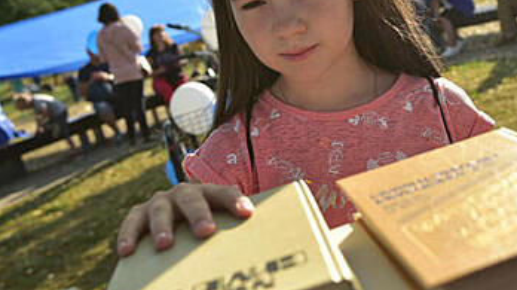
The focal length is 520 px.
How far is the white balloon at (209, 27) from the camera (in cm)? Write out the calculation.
Edge pixels: (208, 9), (214, 50)
Actual span ≈ 32.7 cm
Span in the image = √((214 − 208)² + (50 − 9)²) = 41 px
Distance from the camera = focal length × actual span / span in the image = 520 × 32.7 / 41 = 414.7 cm
